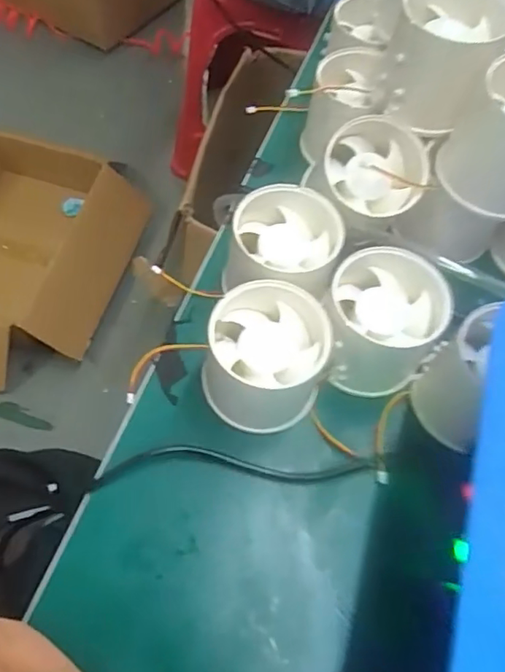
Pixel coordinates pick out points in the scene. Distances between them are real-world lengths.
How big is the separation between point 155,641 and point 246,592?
0.135 feet

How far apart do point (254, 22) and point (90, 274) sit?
2.317 feet

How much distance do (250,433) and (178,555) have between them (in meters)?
0.063

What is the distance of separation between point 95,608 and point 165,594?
28 millimetres

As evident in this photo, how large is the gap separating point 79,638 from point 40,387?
0.852m

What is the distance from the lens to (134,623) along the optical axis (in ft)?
0.748

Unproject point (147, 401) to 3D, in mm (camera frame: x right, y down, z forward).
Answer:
(-52, 32, 275)

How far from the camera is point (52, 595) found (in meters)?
0.228

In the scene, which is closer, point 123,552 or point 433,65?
point 123,552

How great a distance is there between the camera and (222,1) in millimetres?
940

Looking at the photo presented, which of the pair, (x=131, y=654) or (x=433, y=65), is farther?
(x=433, y=65)

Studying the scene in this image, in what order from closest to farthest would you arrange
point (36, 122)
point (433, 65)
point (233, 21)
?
point (433, 65) < point (233, 21) < point (36, 122)

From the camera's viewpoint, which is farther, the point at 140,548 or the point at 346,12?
the point at 346,12

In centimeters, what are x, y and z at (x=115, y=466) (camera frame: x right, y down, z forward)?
(-6.3, 6.0, 25.7)

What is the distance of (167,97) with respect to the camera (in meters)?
1.501

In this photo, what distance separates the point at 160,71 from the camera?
144.4 centimetres

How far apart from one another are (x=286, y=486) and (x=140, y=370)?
0.090 m

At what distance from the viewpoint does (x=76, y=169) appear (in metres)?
1.172

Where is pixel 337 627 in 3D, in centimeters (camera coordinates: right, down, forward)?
(3.4, 11.8, 23.5)

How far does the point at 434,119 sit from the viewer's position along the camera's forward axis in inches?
11.28

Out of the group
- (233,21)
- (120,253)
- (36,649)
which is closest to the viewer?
(36,649)

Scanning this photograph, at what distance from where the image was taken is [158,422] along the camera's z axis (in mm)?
270

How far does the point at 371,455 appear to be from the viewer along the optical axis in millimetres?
267
